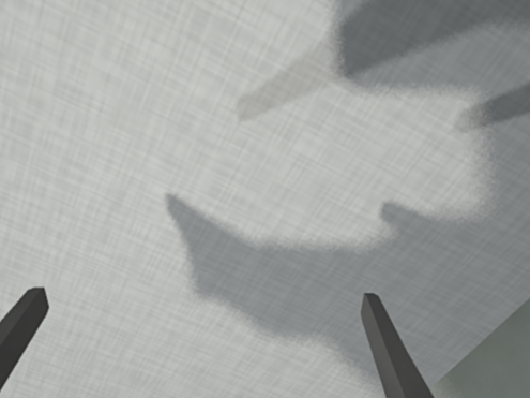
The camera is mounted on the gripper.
1. Say whether the spot at (285,244) is less than 20 centimetres from the pincer tips.
yes
2. How far away along the pointing direction is the spot at (201,165) from the gripper fingertips (centimetres)? A rough figure will do. Spell it out.
eight centimetres
3. For alignment with the spot at (201,165), how should the TCP move sideways and vertically in the tool frame (centimetres)? A rough figure will do. Spell it out.
left: one centimetre, up: zero centimetres
